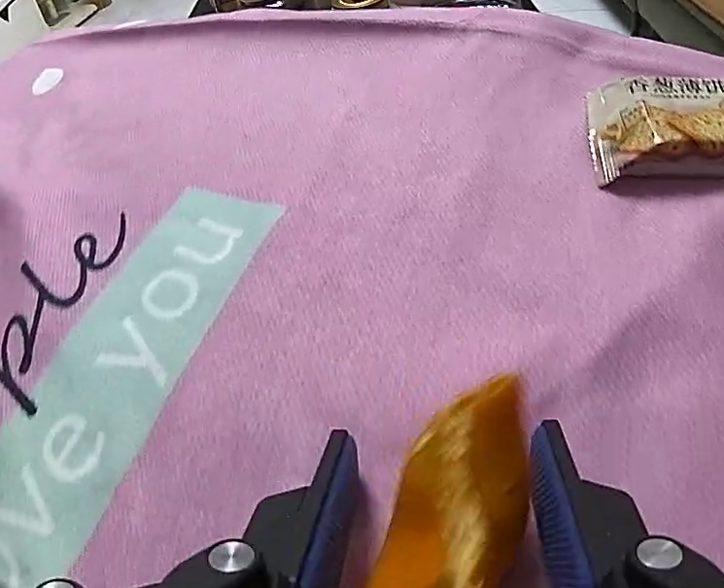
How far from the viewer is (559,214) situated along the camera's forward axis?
16.8 centimetres

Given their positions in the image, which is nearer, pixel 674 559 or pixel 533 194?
pixel 674 559

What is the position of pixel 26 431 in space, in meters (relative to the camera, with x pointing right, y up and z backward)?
(-0.101, -0.040, -0.155)

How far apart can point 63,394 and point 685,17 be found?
138.5 cm

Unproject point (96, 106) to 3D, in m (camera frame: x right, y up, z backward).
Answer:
(-0.136, 0.093, -0.271)

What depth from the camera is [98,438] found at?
149mm

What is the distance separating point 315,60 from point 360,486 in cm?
19.1

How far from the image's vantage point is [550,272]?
15.5cm

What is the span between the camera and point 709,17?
96.4 cm

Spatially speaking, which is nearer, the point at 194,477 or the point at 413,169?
the point at 194,477

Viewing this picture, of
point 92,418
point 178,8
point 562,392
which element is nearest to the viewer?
point 562,392

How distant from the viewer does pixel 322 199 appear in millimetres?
191

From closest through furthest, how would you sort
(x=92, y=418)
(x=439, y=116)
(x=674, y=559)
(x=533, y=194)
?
(x=674, y=559)
(x=92, y=418)
(x=533, y=194)
(x=439, y=116)

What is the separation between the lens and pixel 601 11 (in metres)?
1.695

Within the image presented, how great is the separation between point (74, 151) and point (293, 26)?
0.122 meters

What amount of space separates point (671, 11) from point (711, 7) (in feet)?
0.713

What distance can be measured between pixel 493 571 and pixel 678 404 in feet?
0.209

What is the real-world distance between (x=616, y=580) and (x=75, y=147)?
26.7 centimetres

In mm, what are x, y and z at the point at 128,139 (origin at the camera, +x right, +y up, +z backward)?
(-103, 66, -241)

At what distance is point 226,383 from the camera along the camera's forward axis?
0.153 meters

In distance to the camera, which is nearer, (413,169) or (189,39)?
(413,169)

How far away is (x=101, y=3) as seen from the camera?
279.3 centimetres

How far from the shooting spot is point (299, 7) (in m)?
0.957
